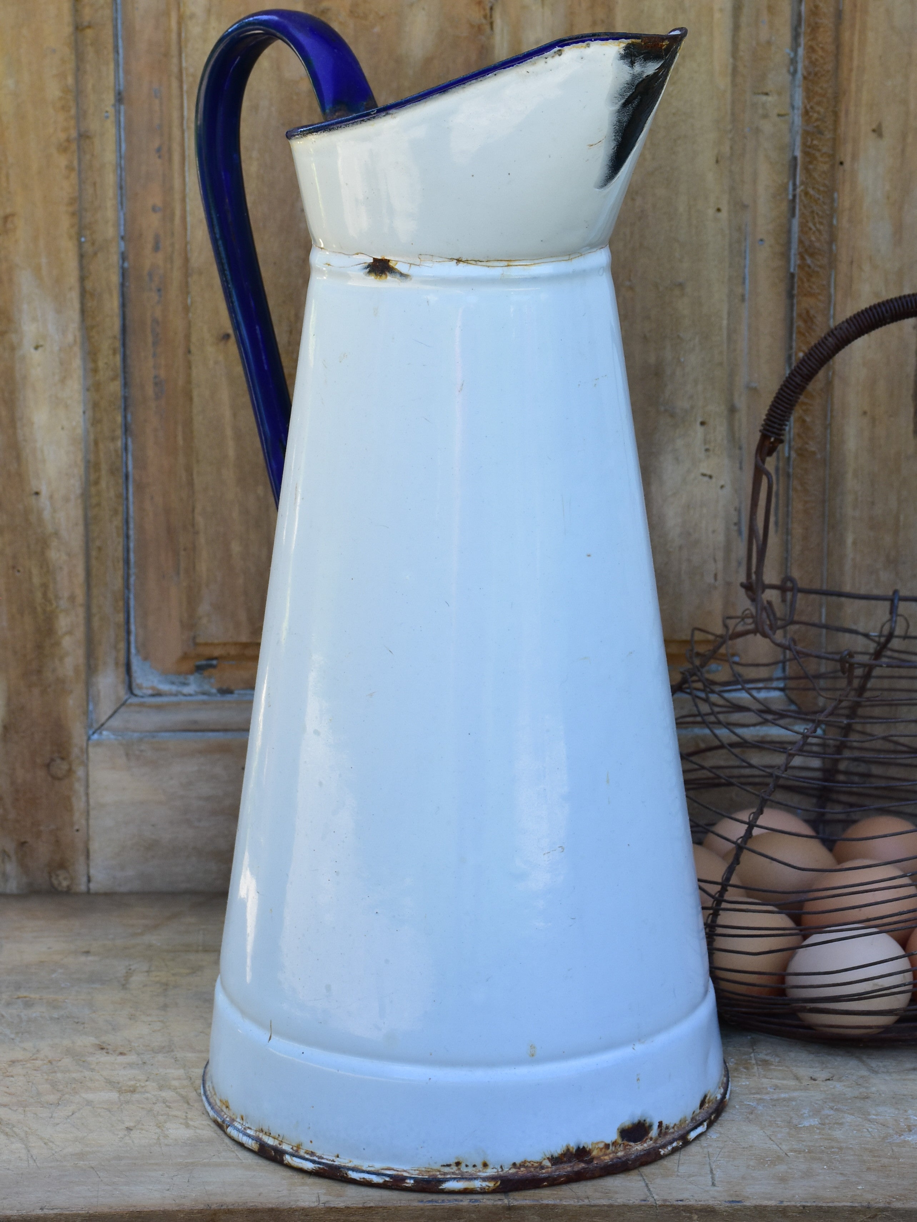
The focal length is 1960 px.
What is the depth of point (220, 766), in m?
0.97
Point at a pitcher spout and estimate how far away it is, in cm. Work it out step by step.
Location: (489, 156)
Endpoints: (306, 215), (658, 101)
Size in the image = sqrt((658 - 306)**2 + (215 - 101)**2) = 370 px
Real size ~ 13.1 cm
Distance = focal length * real size / size in the image = 1960 * 13.1 / 370 = 69.4 cm
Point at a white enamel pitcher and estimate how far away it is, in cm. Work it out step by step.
Location: (454, 653)
Endpoints: (437, 88), (471, 1183)
Size in the image = sqrt((471 - 437)**2 + (1183 - 88)**2) = 1096 px
Real size ~ 40.6 cm
Distance = focal length * real size / size in the image = 1960 * 40.6 / 1096 = 72.6 cm
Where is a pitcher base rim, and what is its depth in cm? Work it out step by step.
Location: (479, 1178)
Endpoints: (226, 1134), (718, 1116)
Size in the image = sqrt((718 - 226)**2 + (1134 - 1116)**2) = 492 px
Real size ~ 18.6 cm
Distance = focal length * real size / size in the image = 1960 * 18.6 / 492 = 74.1 cm
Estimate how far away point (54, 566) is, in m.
0.96
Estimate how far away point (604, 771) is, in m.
0.74
